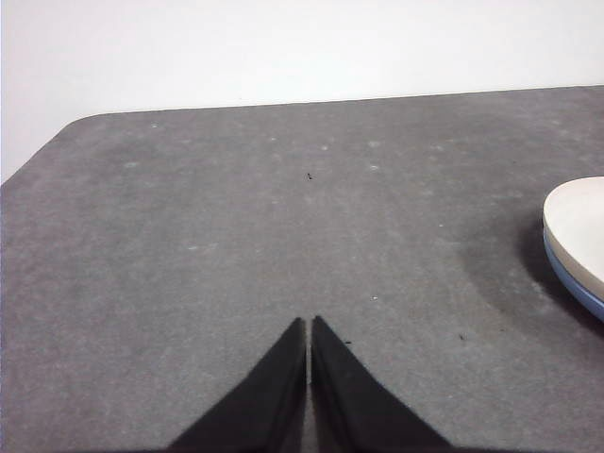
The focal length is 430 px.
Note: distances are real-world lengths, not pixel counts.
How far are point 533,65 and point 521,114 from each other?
14.2 cm

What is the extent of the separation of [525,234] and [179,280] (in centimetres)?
29.2

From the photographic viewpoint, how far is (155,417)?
23.4 cm

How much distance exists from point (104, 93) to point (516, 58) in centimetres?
65.2

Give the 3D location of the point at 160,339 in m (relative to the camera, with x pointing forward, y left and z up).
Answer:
(0.282, 0.097, -0.074)

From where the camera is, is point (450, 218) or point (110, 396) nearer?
point (110, 396)

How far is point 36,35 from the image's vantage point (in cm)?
60.5

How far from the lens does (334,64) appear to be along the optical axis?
2.199 feet

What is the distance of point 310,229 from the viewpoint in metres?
0.387

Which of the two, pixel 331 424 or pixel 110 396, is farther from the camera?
pixel 110 396

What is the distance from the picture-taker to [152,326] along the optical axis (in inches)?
11.48

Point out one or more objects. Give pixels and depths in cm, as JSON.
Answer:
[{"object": "white plate", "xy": [578, 226], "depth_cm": 34.0}, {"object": "blue plate", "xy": [569, 281], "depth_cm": 28.5}]

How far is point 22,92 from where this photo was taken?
643 millimetres

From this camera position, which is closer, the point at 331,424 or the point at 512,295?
the point at 331,424

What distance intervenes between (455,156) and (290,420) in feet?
1.560

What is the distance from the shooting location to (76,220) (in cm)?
41.0

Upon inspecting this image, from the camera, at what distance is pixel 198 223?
40.0cm

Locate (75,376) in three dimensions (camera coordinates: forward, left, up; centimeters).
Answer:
(25.8, 14.0, -8.9)
